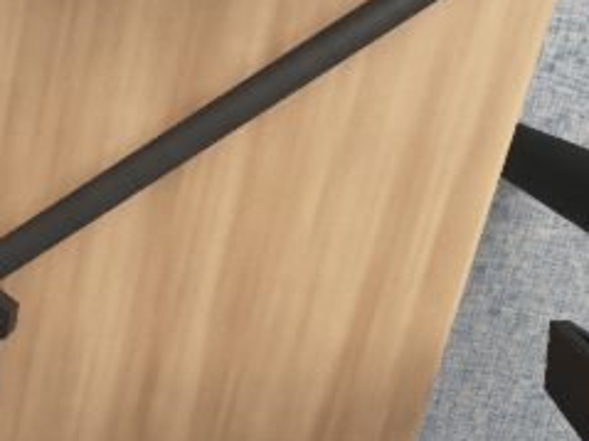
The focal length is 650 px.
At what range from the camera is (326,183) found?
13.2cm

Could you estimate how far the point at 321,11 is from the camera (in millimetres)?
122

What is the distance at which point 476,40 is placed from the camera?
124 millimetres

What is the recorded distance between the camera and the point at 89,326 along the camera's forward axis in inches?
5.47

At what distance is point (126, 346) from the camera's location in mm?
141

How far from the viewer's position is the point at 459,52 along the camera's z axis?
0.410ft

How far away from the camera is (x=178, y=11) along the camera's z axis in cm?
12.1

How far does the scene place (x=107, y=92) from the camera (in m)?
0.125

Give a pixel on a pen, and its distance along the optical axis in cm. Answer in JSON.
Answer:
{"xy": [235, 109], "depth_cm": 12.0}
